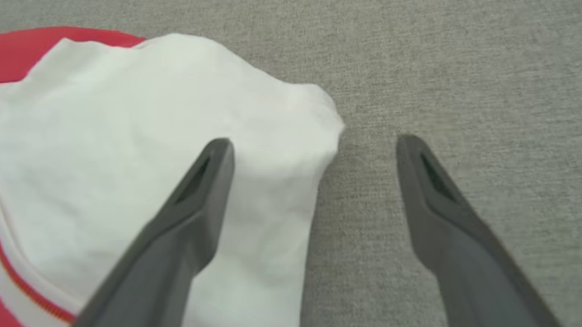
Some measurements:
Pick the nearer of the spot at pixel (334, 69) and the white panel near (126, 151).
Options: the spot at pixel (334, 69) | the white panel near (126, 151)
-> the white panel near (126, 151)
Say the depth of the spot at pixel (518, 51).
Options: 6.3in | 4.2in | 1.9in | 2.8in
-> 6.3in
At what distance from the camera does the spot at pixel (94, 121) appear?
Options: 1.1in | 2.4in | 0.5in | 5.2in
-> 5.2in
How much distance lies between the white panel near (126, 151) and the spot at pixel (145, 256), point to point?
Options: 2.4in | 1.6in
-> 2.4in
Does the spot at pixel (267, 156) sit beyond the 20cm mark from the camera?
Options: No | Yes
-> No
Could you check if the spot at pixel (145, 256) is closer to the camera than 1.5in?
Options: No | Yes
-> No
